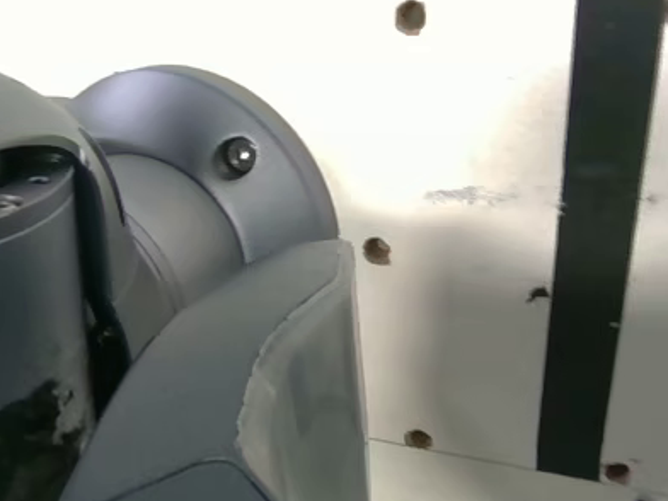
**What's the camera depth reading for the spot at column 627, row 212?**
approximately 17.5 centimeters

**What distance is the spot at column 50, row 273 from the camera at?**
approximately 11.5 centimeters

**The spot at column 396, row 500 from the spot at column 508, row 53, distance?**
approximately 16.0 centimeters

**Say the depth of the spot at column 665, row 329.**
approximately 18.2 centimeters

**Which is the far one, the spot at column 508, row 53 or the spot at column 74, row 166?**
the spot at column 508, row 53

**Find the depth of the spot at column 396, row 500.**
approximately 24.1 centimeters

